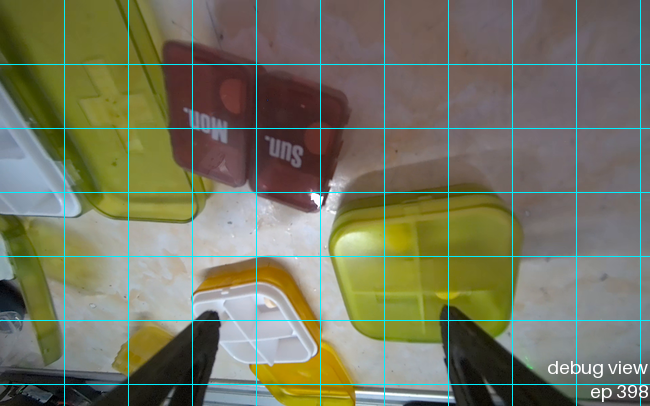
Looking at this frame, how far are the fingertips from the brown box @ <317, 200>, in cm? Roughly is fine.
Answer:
5 cm
